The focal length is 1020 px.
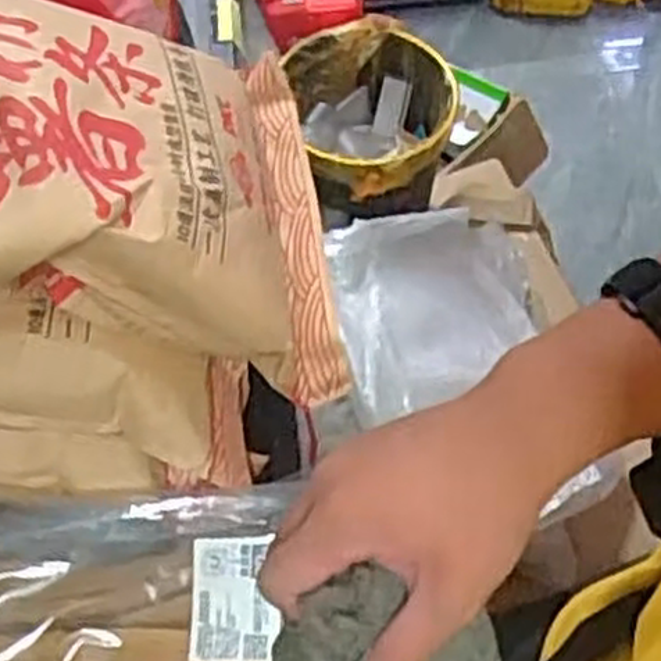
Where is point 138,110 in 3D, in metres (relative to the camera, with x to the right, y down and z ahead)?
(-0.136, -0.156, 0.707)

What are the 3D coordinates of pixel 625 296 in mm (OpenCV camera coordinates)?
(124, -16, 435)

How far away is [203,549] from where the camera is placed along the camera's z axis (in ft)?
2.416

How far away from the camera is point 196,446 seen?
723mm

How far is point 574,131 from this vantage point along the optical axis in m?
1.961

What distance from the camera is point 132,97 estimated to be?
0.709m

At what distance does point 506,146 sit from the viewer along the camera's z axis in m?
1.483

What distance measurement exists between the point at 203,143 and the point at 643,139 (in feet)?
4.792

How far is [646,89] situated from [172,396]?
1.588 m

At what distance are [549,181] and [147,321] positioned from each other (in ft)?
4.506

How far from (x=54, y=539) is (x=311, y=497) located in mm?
370

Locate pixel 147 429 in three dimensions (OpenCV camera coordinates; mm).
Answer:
(-124, 65, 713)

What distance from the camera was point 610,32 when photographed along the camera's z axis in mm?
2053

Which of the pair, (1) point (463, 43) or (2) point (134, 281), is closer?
(2) point (134, 281)

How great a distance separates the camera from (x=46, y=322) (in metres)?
0.689

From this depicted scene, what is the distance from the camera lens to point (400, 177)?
1165 mm

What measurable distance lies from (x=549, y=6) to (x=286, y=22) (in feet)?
2.263

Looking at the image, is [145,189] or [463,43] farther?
[463,43]

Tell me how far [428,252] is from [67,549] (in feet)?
2.079

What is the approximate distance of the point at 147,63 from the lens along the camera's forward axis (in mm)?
743
